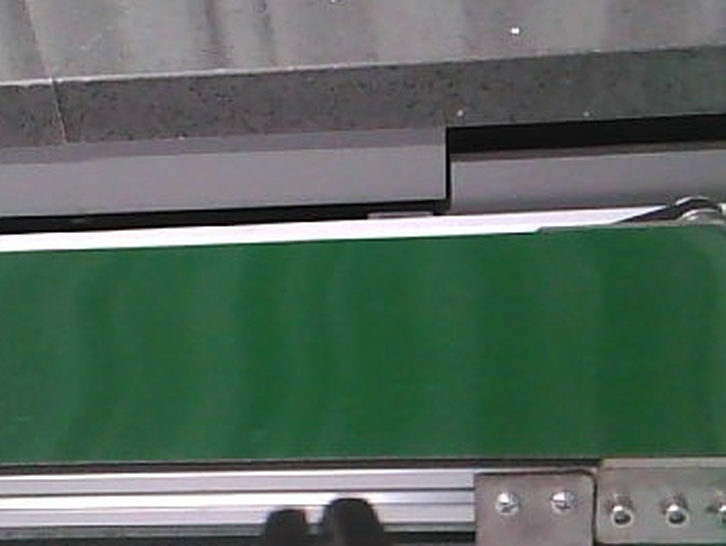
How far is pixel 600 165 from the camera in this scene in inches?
24.13

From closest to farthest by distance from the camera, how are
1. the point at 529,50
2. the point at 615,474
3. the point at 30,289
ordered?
the point at 615,474
the point at 30,289
the point at 529,50

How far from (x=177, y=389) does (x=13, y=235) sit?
0.340 m

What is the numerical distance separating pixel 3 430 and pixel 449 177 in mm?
359

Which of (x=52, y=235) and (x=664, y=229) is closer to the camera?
(x=664, y=229)

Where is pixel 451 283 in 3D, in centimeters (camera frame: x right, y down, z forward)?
(3.4, 0.4, 39.6)

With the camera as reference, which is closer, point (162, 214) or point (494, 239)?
point (494, 239)

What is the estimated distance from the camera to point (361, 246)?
428 millimetres

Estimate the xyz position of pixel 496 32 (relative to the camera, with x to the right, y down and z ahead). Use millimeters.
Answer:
(79, -142, 617)

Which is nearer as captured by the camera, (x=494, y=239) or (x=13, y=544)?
(x=13, y=544)

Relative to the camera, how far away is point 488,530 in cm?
30.4

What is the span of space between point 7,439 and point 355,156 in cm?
33.3

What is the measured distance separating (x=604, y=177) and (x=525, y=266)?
233 millimetres

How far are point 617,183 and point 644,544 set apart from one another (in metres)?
0.351

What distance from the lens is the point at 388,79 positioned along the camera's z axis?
57.6cm

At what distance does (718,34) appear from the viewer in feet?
1.901

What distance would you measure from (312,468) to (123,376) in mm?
86

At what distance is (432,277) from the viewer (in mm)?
401

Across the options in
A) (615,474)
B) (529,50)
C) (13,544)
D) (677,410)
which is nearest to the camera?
(615,474)

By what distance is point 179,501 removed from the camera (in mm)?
307

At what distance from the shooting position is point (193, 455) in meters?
0.309

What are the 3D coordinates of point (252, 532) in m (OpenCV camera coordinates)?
(-0.034, 0.081, 0.314)

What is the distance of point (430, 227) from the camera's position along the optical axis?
609mm
